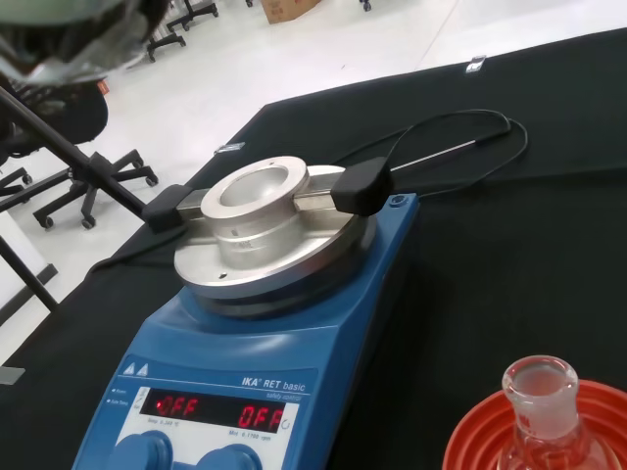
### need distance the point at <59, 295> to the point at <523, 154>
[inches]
Best guess: 79.1 inches.

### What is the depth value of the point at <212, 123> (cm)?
Its depth is about 320.9 centimeters.

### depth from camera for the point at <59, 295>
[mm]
Maybe 2195 millimeters.

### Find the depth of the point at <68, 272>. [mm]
Maybe 2324 millimeters.

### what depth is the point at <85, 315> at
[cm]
It's about 58.9 centimeters away.

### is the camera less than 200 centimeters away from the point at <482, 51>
no

